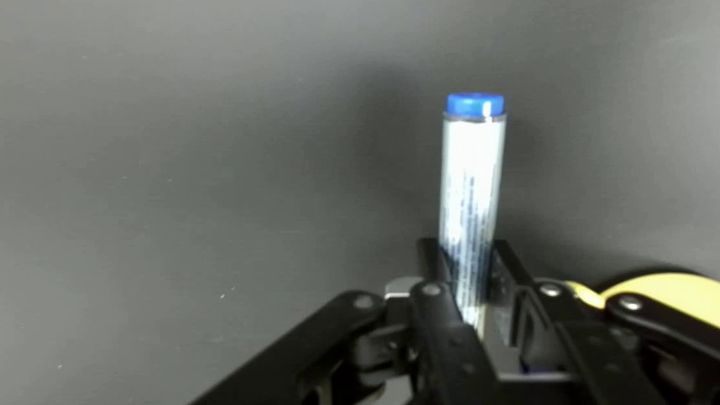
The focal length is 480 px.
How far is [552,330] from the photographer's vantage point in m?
0.10

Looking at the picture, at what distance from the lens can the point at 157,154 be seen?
8.23 inches

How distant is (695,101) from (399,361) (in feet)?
0.48

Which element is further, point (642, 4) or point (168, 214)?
point (168, 214)

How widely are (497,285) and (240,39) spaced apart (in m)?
0.13

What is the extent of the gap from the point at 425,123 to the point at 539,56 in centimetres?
4.8

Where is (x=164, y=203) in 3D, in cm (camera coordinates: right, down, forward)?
(-8.7, 0.1, 21.8)

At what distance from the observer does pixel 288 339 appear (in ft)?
0.35

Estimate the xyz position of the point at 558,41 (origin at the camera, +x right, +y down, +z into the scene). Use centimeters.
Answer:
(7.2, -5.8, 17.1)

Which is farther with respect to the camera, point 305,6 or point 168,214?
point 168,214

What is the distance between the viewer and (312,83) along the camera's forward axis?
0.19 m

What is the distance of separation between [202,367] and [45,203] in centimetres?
10.9

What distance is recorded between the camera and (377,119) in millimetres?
190

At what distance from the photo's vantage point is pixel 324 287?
223mm

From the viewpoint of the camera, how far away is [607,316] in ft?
0.38

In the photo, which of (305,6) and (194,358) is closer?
(305,6)

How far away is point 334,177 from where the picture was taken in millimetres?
202
